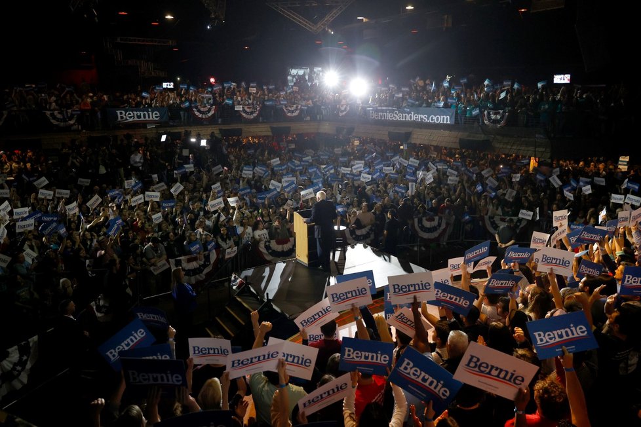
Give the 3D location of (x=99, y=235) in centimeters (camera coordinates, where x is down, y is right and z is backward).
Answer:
(56, -566, -1117)

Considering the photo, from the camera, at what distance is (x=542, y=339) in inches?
151

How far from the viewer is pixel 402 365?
3482 mm

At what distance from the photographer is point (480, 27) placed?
2770 centimetres

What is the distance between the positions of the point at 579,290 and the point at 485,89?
17.7 meters

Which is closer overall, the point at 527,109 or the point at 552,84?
the point at 527,109

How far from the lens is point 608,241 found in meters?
9.06

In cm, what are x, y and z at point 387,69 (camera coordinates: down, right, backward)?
(-1106, 509, -3331)

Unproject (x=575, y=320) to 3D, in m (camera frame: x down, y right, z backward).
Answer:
(0.94, 2.24, -3.82)

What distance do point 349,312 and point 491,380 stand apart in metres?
5.62

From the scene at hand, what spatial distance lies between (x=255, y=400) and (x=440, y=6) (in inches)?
1104

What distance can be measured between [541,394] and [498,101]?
1884cm

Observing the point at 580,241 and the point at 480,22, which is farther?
the point at 480,22

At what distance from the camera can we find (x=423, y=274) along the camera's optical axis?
16.6 ft

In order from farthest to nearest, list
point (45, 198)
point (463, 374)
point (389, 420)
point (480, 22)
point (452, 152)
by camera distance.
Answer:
point (480, 22) > point (452, 152) > point (45, 198) > point (389, 420) > point (463, 374)

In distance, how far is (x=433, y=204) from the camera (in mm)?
13328

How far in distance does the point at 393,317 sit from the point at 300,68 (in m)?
38.7

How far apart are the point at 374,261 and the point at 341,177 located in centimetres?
712

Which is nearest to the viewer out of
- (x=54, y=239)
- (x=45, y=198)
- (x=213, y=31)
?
(x=54, y=239)

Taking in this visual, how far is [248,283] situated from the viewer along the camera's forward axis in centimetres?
955

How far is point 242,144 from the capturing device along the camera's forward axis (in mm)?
24500

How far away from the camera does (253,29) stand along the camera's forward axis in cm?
3169

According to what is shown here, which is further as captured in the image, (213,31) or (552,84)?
(213,31)
